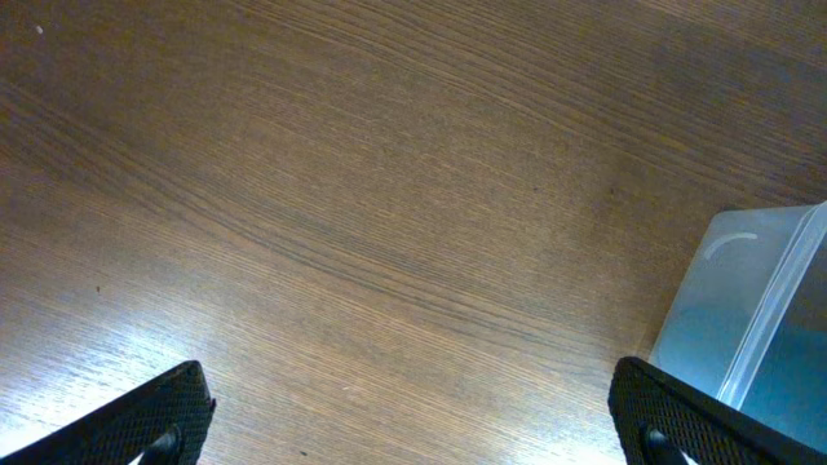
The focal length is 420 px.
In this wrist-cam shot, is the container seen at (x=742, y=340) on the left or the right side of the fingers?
right

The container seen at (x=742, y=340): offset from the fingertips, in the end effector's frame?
right 166 mm / down 68 mm / forward 94 mm

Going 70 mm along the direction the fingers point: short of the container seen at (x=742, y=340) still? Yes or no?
yes

